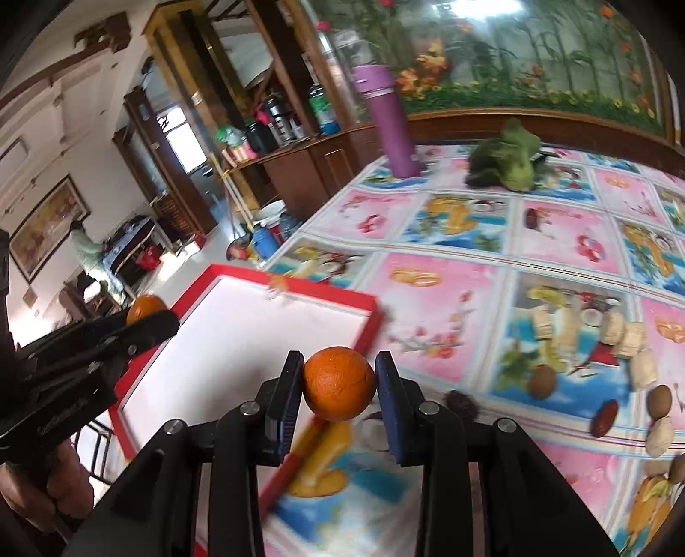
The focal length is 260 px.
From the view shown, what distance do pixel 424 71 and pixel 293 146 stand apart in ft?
2.780

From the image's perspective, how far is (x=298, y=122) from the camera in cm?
140.9

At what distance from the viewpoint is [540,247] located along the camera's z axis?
8.45 inches

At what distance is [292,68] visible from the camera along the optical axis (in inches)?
43.30

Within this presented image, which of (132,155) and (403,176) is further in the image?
(132,155)

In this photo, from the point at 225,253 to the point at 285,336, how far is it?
252.9 cm

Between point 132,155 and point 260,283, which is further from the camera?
point 132,155

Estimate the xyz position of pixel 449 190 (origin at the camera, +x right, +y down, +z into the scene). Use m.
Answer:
(0.166, -0.151, 0.356)

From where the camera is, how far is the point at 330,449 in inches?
6.35

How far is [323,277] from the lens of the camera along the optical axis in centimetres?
30.8

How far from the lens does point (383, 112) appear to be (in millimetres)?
367

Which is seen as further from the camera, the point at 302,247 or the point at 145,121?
the point at 145,121

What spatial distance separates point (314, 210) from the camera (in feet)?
5.323

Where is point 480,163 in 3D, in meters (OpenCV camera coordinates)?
(0.191, -0.171, 0.293)

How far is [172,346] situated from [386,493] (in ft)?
0.992

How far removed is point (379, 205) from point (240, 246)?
2.031 meters

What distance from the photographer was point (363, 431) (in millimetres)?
164
